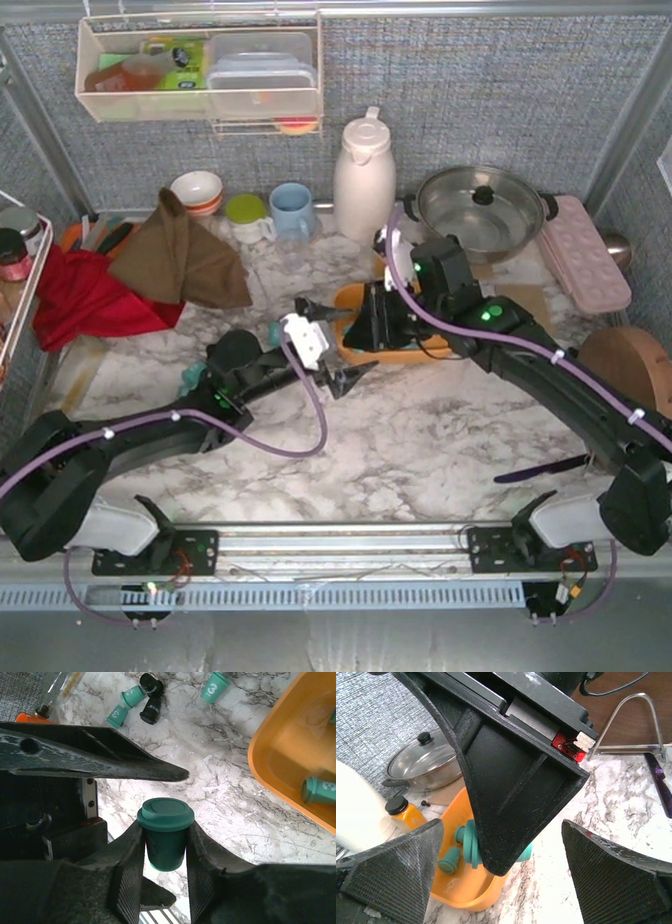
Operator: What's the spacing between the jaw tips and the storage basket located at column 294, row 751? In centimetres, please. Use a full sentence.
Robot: The storage basket located at column 294, row 751 sits 23.8 cm from the gripper's fingertips.
